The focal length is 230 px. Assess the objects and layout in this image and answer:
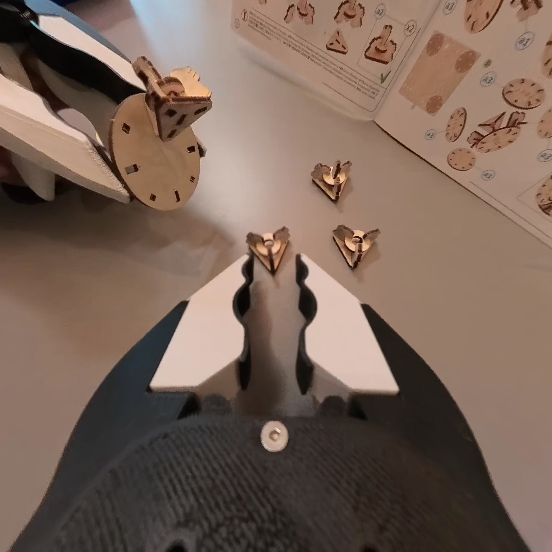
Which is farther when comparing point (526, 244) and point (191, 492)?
point (526, 244)

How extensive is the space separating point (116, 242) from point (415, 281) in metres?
0.221

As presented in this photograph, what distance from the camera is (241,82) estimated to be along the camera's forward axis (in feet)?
0.778

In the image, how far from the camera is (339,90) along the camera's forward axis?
21.4 centimetres

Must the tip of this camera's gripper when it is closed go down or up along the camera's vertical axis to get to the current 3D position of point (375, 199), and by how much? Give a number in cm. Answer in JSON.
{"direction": "up", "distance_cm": 4.8}

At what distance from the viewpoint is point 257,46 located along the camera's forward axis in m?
0.233

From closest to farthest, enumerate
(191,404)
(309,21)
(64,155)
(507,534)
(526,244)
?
(507,534) → (191,404) → (64,155) → (526,244) → (309,21)

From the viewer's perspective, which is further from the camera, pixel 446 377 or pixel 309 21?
pixel 309 21

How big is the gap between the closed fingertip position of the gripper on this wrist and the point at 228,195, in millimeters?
74

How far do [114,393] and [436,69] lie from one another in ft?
0.867

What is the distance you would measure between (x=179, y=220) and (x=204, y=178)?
45 mm

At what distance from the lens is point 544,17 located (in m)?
0.130

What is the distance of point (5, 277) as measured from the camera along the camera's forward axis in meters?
0.167

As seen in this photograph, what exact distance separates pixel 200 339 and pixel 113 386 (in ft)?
0.083

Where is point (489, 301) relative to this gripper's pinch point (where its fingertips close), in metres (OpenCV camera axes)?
(0.145, 0.032, 0.004)

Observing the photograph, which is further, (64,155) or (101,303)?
(101,303)

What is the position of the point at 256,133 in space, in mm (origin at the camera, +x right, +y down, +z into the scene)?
(-18, -131, 213)

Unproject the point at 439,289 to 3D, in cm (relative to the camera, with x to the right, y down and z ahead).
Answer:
(11.3, 0.9, 16.0)

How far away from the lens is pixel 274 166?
0.199 metres

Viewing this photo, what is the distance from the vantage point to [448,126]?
178 millimetres

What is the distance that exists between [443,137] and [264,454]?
240mm

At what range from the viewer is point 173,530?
0.126ft

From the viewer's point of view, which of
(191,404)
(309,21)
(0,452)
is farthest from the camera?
(309,21)

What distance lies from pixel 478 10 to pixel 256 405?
27.8cm

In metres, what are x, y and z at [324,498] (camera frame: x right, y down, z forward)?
(0.009, 0.040, 0.042)

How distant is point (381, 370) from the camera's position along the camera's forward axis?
0.221 feet

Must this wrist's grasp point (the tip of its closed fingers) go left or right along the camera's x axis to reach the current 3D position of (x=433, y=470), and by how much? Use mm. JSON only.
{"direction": "right", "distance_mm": 31}
